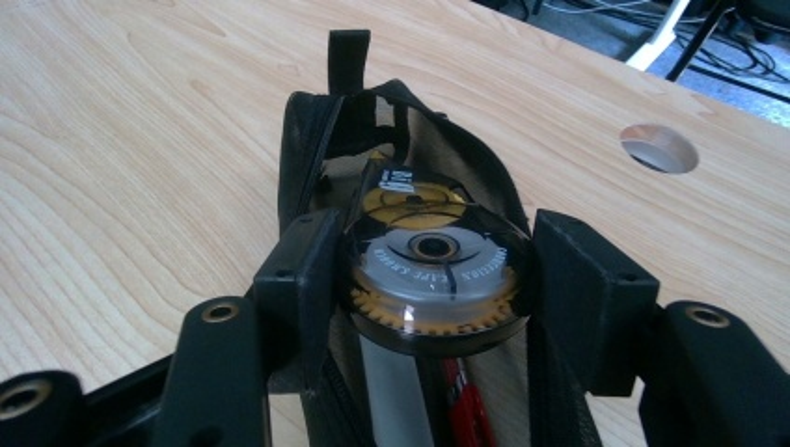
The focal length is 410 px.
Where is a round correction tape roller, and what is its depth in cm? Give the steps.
Location: (436, 261)
Edge pixels: (344, 242), (522, 292)
Span in pixels = sqrt((522 - 344)**2 + (292 - 242)**2) = 185 px
Physical span ~ 4.1 cm
Distance from the camera = focal length * physical span / span in pixels = 410 * 4.1 / 185 = 9.1 cm
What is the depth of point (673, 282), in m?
0.204
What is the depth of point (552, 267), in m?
0.086
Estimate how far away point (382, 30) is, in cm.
34.2
